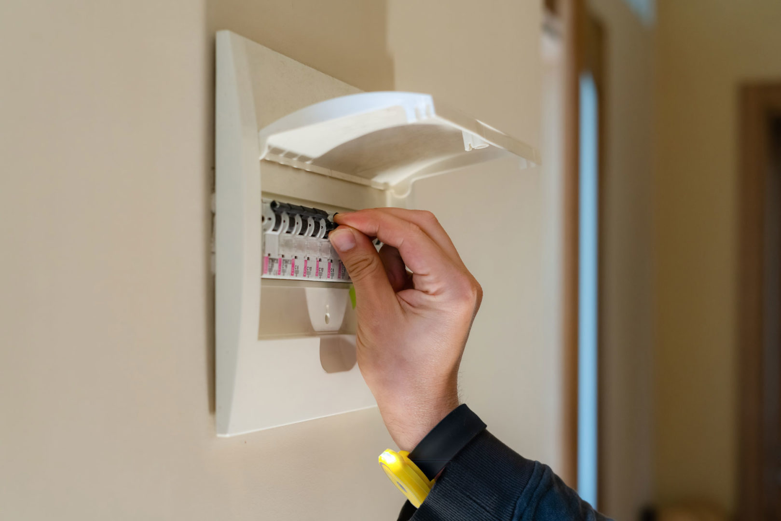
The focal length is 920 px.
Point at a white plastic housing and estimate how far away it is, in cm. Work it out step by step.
Location: (327, 175)
Edge pixels: (249, 431), (346, 84)
Size in pixels = √((346 - 249)² + (431 - 84)²) = 360 px
True size ≈ 20.9 cm
Distance = focal length × true size / size in pixels = 920 × 20.9 / 360 = 53.4 cm
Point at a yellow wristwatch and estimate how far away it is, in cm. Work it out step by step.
Location: (430, 454)
Edge pixels: (396, 486), (475, 414)
Size in pixels = √((475 - 396)² + (486 - 414)²) = 107 px
True size ≈ 6.6 cm
Distance = focal length × true size / size in pixels = 920 × 6.6 / 107 = 56.7 cm
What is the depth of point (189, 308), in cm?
51.2
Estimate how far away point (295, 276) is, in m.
0.549
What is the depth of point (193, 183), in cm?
51.5
